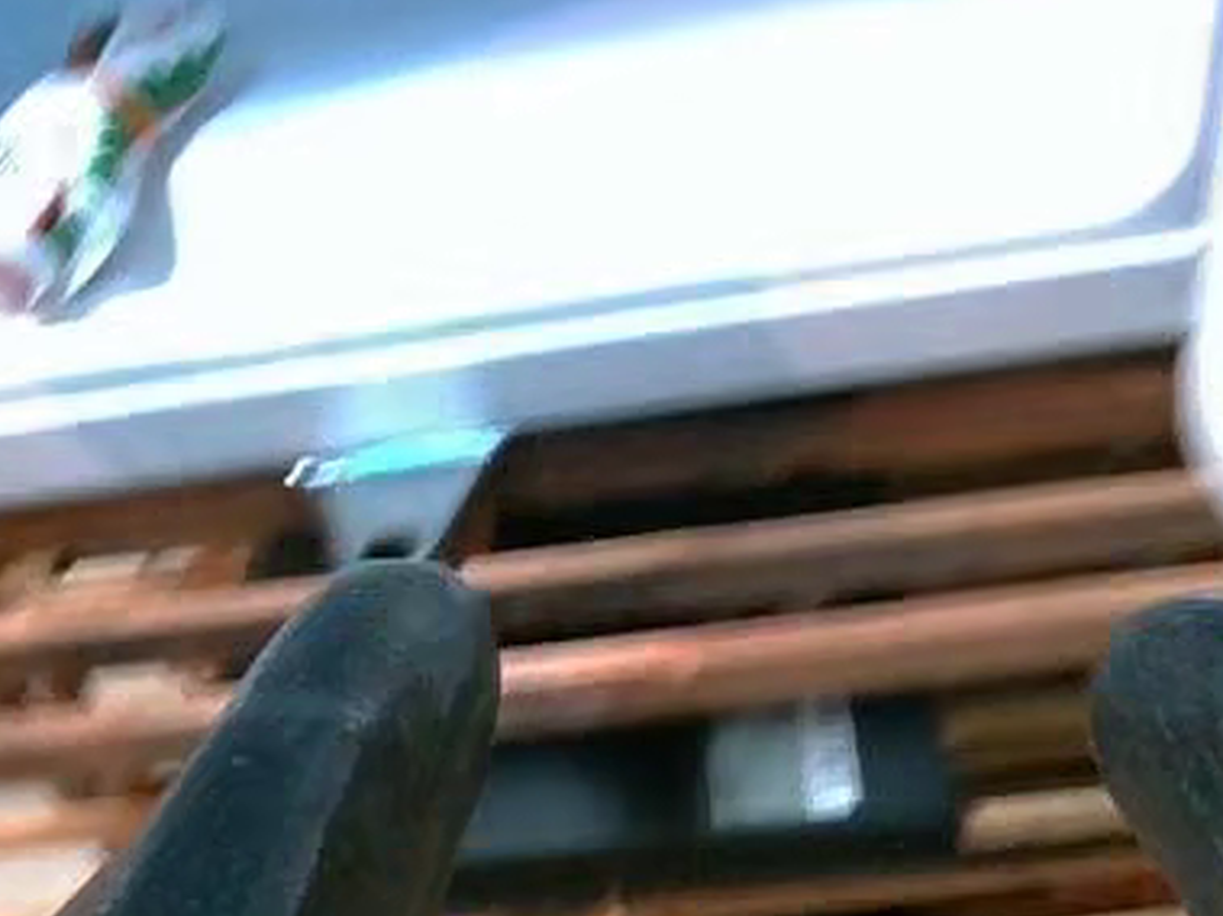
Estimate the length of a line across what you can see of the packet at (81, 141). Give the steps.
True size ≈ 3.6 cm
Edges: (20, 95), (140, 187)
Size in pixels = √((140 − 20)² + (187 − 95)²) = 151 px
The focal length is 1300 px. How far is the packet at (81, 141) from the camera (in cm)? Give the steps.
Distance from the camera = focal length × true size / size in pixels = 1300 × 3.6 / 151 = 31.0 cm
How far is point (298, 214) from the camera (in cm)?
30.2
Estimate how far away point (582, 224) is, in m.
0.279
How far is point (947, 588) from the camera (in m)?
0.269
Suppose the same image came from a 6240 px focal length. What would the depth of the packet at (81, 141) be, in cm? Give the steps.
Distance from the camera = focal length × true size / size in pixels = 6240 × 3.6 / 151 = 148.8 cm
